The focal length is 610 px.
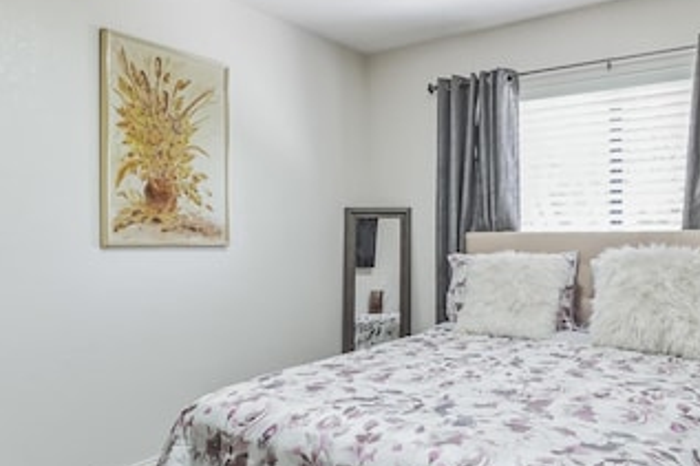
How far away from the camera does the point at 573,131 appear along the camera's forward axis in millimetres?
3300

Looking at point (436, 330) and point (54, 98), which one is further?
point (436, 330)

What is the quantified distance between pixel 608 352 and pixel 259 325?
6.21 feet

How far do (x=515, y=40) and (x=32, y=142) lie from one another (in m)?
2.56

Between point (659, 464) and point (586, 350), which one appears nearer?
point (659, 464)

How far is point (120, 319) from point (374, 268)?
1611mm

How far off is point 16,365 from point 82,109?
3.46ft

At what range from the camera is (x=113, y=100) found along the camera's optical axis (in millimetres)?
2820

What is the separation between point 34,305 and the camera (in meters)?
2.63

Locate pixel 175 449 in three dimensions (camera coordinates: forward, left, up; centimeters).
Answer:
(200, 51, -65)

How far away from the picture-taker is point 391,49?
409 centimetres

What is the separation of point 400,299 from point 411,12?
5.80ft

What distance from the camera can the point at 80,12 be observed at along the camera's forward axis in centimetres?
272

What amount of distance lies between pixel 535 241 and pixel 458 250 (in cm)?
54

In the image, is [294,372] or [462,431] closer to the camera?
[462,431]

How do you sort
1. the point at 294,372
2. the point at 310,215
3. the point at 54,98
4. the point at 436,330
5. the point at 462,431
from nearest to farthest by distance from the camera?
the point at 462,431 → the point at 294,372 → the point at 54,98 → the point at 436,330 → the point at 310,215

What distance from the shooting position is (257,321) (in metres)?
3.51

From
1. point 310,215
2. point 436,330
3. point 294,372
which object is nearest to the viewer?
point 294,372

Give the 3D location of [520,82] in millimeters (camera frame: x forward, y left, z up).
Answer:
(3483, -1024, 895)

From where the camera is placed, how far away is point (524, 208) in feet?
11.5

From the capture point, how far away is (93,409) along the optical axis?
9.28ft

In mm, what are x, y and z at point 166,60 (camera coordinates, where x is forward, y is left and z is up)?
(3007, 852, 833)

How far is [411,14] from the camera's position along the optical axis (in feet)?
11.2
